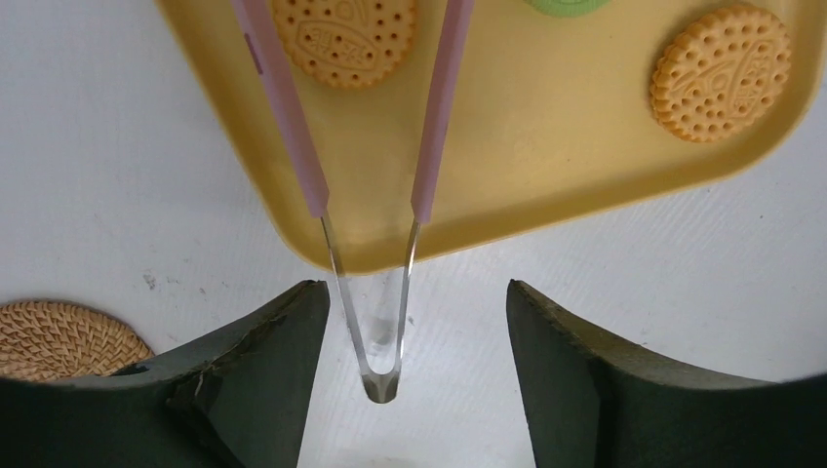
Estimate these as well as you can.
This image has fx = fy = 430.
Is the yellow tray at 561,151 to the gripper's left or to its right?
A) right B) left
A)
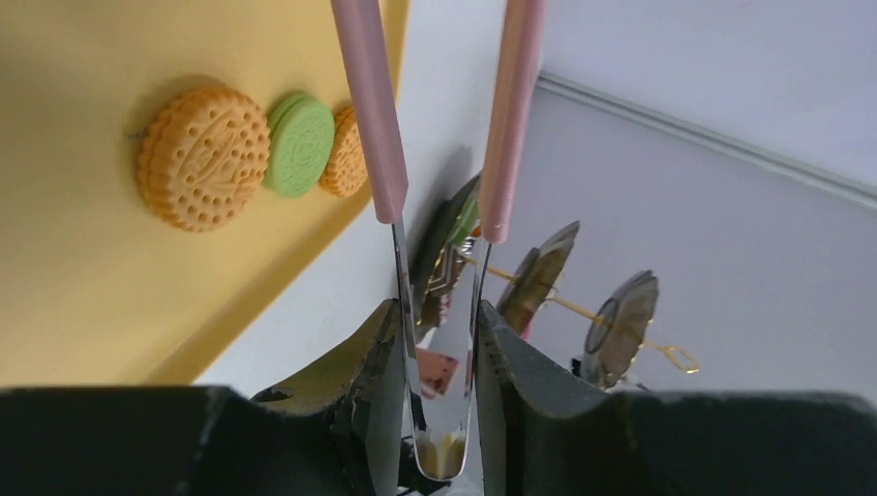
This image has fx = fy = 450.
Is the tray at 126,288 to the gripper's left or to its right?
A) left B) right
A)
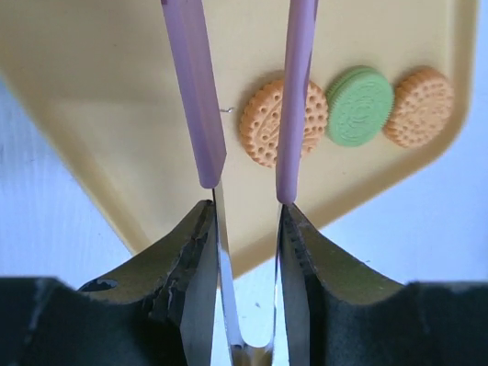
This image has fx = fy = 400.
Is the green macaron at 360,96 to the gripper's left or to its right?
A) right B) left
A)
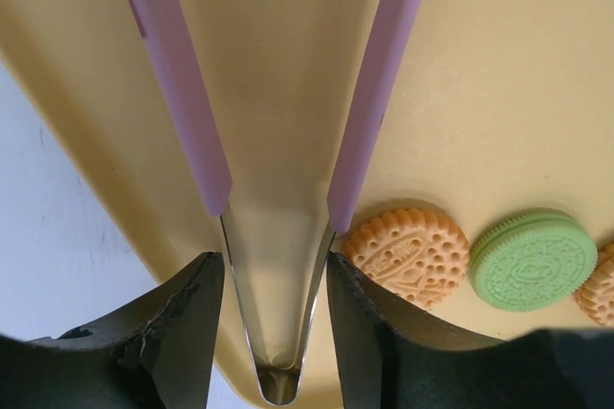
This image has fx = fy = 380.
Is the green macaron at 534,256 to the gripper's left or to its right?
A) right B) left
A)
